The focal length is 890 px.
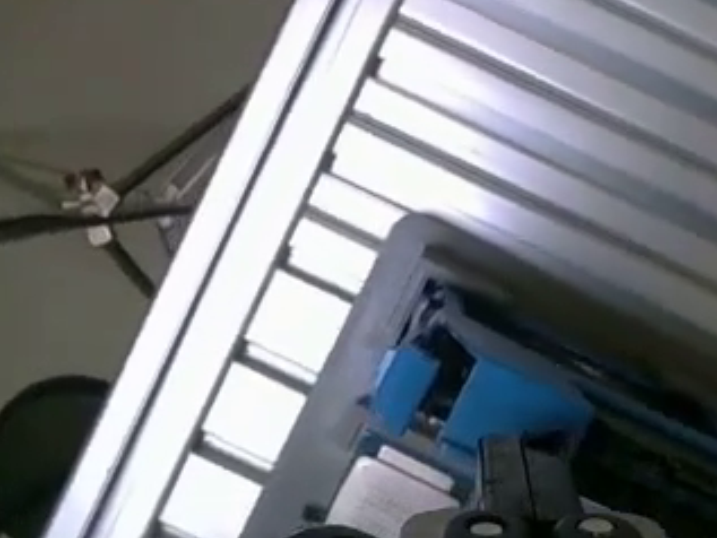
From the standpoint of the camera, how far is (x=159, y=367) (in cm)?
35.4

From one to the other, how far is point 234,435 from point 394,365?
18.9 cm

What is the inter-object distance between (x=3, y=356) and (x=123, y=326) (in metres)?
0.167

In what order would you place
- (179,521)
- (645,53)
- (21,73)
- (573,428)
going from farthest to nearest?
(21,73), (179,521), (645,53), (573,428)

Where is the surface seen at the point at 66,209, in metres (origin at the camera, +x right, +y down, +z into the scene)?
(-0.257, -0.055, 0.814)

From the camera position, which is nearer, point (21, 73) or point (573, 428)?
point (573, 428)

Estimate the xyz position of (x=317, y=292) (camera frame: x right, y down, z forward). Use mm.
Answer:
(-15, 9, 344)

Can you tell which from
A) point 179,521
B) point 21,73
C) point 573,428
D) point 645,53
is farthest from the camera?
point 21,73

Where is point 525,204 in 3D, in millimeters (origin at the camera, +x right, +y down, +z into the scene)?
(64, -24, 332)

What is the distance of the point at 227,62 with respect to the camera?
1.158 metres

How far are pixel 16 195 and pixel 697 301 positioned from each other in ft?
3.477

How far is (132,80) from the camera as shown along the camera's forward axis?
46.25 inches

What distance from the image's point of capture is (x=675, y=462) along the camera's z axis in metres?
0.180

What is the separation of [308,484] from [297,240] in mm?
92

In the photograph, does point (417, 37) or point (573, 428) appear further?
point (417, 37)

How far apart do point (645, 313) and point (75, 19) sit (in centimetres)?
103.0

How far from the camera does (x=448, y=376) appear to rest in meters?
0.186

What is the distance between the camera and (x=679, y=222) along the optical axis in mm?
325

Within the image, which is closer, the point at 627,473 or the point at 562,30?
the point at 627,473

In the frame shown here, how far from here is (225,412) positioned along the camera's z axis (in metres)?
0.354

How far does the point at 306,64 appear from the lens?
1.103 ft

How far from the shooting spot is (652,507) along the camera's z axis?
0.179 meters

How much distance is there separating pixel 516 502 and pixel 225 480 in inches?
9.66
